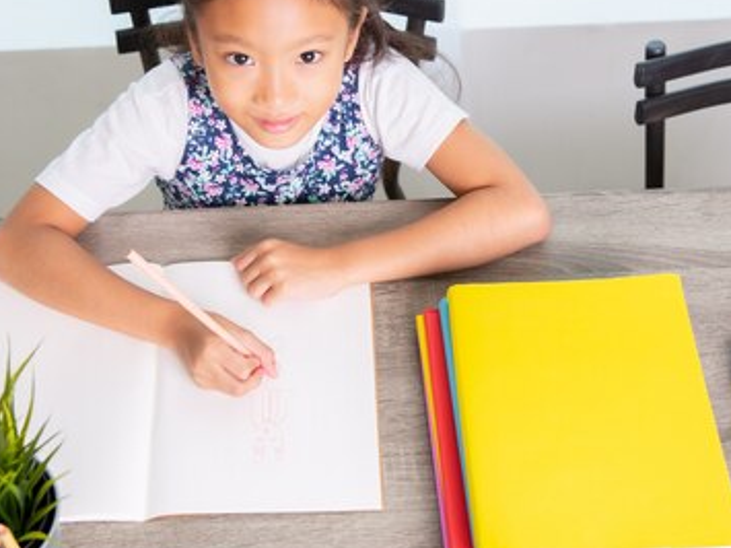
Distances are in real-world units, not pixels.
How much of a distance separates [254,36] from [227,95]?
88 mm

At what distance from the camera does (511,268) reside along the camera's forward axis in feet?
3.26

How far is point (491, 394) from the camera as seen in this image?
33.8 inches

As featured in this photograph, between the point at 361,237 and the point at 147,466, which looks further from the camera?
the point at 361,237

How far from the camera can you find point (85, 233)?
1.03 m

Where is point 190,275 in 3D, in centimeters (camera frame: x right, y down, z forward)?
(-16, 0, 98)

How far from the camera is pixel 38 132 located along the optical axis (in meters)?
1.79

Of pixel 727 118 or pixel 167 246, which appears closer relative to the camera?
pixel 167 246

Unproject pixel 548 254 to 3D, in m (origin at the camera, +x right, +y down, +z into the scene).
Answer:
(0.17, -0.02, 1.00)

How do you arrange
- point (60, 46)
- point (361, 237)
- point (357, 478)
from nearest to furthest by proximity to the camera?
point (357, 478) < point (361, 237) < point (60, 46)

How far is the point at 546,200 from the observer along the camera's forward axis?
1044mm

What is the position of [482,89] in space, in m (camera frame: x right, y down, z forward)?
(0.19, -0.30, 1.73)

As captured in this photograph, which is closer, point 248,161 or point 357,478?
point 357,478

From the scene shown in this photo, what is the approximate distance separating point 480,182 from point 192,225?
28cm

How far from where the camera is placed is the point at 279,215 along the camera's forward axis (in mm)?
1036

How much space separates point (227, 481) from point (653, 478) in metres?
0.33

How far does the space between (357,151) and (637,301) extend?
399 mm

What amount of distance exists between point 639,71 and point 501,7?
0.51 meters

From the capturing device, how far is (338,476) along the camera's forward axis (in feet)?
2.77

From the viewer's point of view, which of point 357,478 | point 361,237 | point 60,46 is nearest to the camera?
point 357,478

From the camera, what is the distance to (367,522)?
82cm

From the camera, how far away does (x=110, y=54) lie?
166cm

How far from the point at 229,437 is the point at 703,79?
46.4 inches
